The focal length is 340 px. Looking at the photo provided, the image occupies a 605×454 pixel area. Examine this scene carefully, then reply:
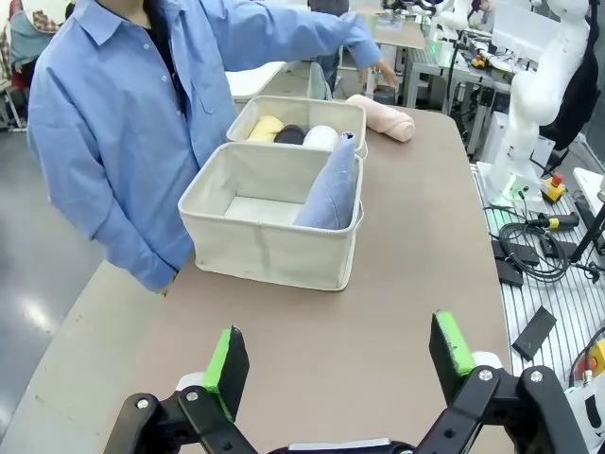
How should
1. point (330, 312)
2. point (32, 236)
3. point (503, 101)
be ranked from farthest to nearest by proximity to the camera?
point (503, 101) → point (32, 236) → point (330, 312)

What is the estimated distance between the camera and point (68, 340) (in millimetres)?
1380

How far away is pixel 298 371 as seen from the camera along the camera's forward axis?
0.473 metres

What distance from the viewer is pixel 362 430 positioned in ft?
1.337

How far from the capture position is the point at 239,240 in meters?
0.528

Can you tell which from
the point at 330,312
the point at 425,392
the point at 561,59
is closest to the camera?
the point at 425,392

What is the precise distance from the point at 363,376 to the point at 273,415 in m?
0.141

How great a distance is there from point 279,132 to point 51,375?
1534 mm

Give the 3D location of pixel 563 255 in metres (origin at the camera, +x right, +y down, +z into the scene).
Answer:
(0.753, 0.070, 0.778)

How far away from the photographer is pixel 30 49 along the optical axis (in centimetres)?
227.2

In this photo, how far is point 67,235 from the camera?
194.5cm

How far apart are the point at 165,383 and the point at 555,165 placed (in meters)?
3.194

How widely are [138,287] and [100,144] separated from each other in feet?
4.289

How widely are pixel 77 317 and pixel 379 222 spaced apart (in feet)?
5.301

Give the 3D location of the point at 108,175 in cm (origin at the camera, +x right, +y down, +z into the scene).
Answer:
(-36.1, -10.5, 56.5)

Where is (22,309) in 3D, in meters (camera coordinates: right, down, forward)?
(-1.653, 0.463, 1.507)

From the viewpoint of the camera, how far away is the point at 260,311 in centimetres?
54.5

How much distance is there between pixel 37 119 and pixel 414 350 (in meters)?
0.727

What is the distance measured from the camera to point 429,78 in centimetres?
299.4

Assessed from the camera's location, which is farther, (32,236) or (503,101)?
(503,101)

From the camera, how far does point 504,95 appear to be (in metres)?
2.169

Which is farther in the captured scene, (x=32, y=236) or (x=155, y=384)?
(x=32, y=236)

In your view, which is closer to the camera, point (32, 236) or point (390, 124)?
point (390, 124)
